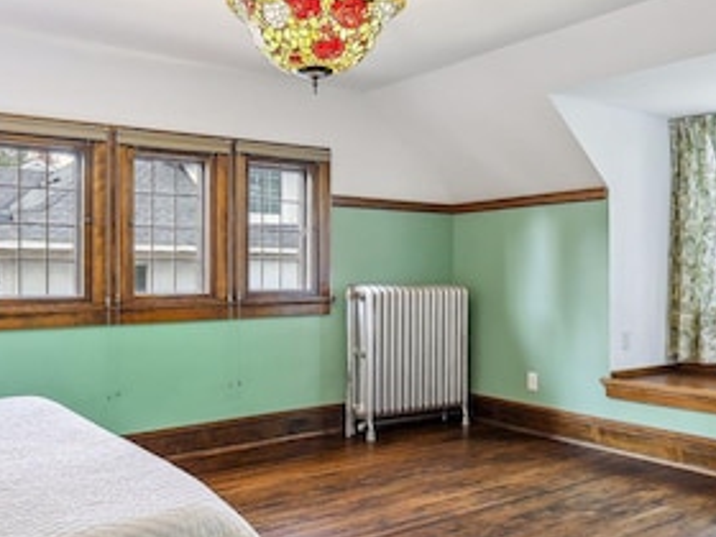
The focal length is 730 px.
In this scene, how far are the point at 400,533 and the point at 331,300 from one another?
2049 millimetres

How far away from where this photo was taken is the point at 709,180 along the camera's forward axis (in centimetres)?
474

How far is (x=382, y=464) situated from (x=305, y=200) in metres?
1.78

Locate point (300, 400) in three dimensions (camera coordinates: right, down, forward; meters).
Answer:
(-0.39, 0.87, 4.79)

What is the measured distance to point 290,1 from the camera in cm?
196

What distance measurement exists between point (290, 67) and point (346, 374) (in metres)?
3.11

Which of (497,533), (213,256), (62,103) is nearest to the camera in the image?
(497,533)

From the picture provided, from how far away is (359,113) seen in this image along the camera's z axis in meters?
5.02

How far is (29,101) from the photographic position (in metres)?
3.65

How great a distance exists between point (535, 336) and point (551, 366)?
9.1 inches

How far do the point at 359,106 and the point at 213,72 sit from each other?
114 cm

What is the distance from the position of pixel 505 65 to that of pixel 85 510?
3.49 meters

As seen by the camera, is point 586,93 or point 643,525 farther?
point 586,93

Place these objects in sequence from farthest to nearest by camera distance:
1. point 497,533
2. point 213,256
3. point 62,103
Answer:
1. point 213,256
2. point 62,103
3. point 497,533

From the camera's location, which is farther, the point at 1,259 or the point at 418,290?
the point at 418,290

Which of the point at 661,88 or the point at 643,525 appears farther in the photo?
the point at 661,88

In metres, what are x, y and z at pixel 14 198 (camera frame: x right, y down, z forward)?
(-1.81, -0.37, 3.68)

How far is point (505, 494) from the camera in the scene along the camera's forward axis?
12.2ft

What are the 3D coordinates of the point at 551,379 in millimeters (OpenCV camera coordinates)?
(1268, 741, 4976)

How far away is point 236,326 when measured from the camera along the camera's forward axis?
449cm

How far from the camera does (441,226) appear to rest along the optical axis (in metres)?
5.61

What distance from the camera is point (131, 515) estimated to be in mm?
1360

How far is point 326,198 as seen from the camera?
487cm
